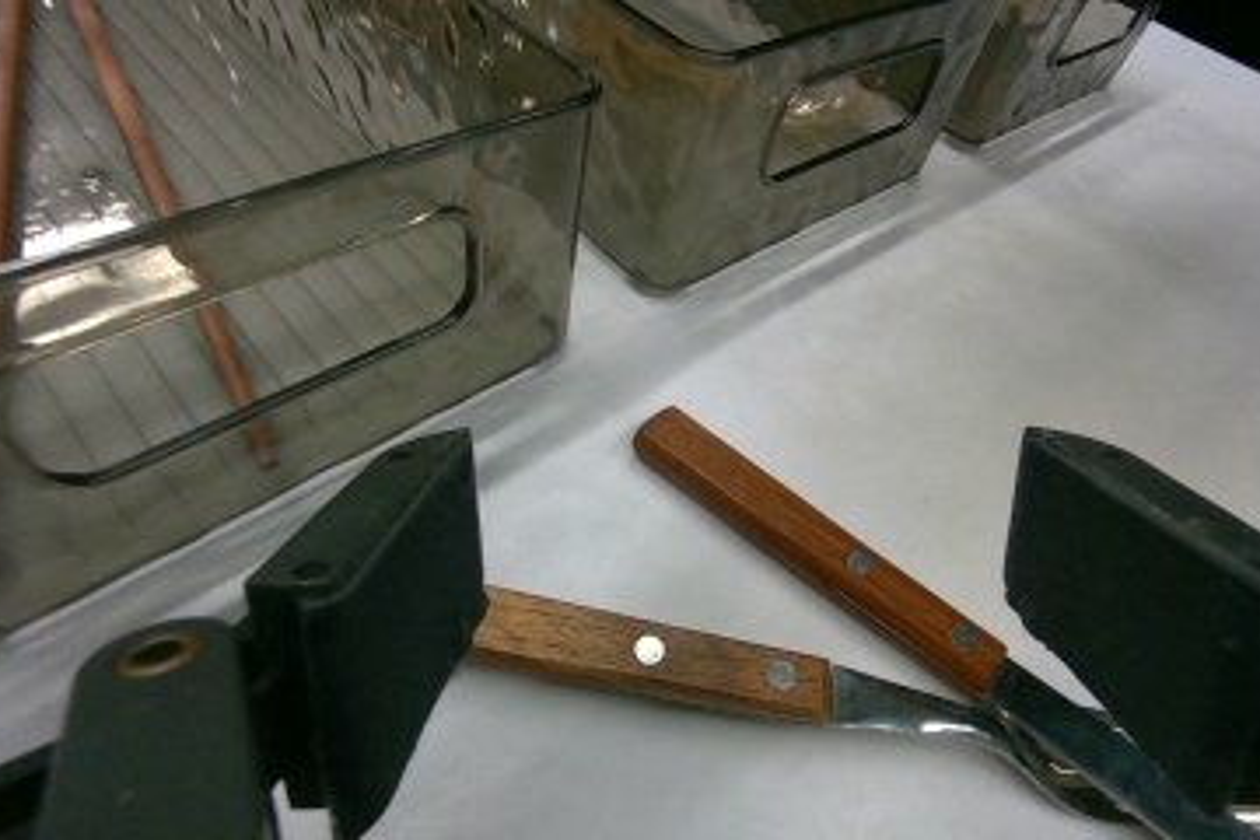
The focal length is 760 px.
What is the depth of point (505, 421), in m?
0.194
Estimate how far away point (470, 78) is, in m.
0.190
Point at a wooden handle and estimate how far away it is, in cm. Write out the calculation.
Location: (677, 446)
Endpoints: (644, 424), (996, 678)
Span in the image = sqrt((996 - 644)^2 + (678 - 424)^2) = 434 px
Real span ≈ 9.8 cm
Distance = focal length * real span / span in the image = 760 * 9.8 / 434 = 17.2 cm
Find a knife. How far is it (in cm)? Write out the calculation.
Location: (841, 568)
Endpoints: (926, 663), (961, 615)
Span in the image = sqrt((961 - 926)^2 + (663 - 615)^2) = 59 px
Real span ≈ 1.3 cm
Distance = focal length * real span / span in the image = 760 * 1.3 / 59 = 16.7 cm
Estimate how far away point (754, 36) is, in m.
0.346
